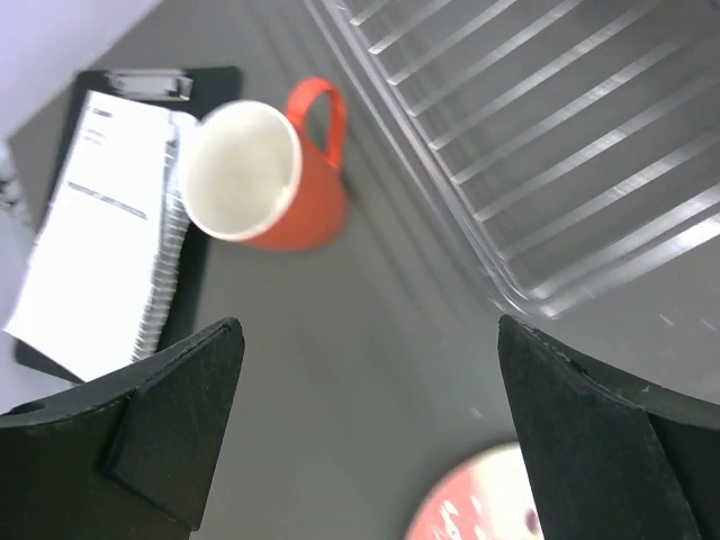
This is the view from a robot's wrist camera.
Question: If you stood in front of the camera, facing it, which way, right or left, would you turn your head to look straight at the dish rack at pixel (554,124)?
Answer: left

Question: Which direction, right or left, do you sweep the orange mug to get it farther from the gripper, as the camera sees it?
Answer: left

